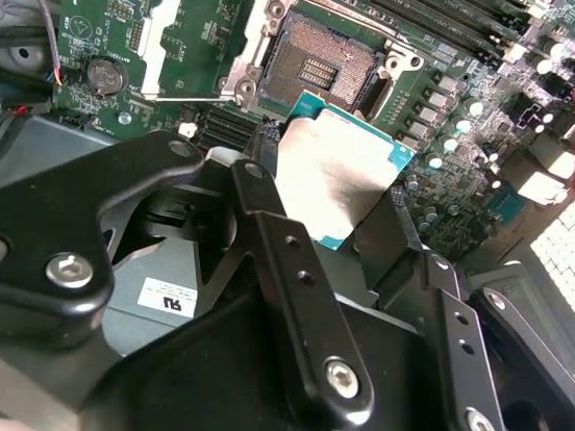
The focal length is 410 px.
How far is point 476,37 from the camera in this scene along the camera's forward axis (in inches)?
8.53

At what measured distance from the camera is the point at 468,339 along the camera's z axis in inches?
3.41

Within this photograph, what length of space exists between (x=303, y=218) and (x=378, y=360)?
80 millimetres

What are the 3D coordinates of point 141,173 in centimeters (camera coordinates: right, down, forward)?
(-3.2, -0.9, 9.0)

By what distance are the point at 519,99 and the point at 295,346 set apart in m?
0.238

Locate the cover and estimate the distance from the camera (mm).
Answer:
(154,48), 181 mm

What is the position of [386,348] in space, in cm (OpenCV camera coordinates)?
(2.0, 2.6, 8.2)

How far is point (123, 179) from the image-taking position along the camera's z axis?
86 millimetres

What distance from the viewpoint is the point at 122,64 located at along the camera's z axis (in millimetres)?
238

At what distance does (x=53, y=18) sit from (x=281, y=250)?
0.241m

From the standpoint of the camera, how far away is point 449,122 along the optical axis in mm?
250

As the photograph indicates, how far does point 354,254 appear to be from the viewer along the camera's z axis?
0.937ft

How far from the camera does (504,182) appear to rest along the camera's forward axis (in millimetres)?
266

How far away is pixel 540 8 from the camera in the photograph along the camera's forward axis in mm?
193

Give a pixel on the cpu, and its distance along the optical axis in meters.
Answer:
[329, 178], 0.147 meters

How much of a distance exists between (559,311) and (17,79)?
0.353 meters

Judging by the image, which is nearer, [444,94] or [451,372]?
[451,372]

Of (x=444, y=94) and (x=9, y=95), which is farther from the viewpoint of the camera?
(x=9, y=95)
